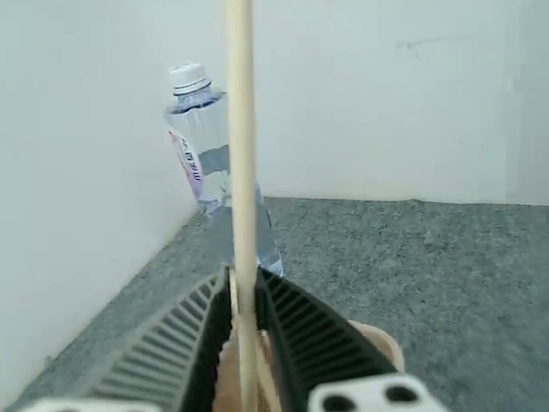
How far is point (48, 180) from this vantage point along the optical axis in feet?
1.434

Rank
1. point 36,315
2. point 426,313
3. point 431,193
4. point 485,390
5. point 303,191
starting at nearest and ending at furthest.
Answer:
1. point 485,390
2. point 426,313
3. point 36,315
4. point 431,193
5. point 303,191

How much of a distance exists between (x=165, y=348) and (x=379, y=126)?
448 millimetres

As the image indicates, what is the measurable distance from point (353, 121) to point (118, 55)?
30.3cm

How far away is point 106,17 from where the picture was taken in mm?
490

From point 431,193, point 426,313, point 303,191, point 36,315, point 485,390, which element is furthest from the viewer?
point 303,191

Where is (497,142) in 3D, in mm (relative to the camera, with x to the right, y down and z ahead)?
(242, -68, 439)

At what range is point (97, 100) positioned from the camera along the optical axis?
0.482 m

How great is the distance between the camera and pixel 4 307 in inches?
15.88

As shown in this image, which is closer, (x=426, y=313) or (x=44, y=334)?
(x=426, y=313)

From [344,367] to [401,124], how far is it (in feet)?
1.425

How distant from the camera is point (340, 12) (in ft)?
1.426

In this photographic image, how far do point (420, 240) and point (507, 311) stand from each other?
0.108 metres

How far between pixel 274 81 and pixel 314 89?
0.178 ft

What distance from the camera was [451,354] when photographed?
0.972 ft

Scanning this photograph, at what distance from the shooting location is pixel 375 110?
48.3 cm

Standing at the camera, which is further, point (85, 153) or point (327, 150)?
point (327, 150)

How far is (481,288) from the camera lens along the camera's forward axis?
33.6cm

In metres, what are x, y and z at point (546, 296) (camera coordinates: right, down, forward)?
(0.212, 0.071, 0.314)

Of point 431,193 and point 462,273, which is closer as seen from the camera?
point 462,273

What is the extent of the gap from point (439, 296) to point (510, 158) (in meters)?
0.200

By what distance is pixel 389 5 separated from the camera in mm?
409

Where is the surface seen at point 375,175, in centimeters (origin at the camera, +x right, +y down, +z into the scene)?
(13.2, -4.0, 52.9)
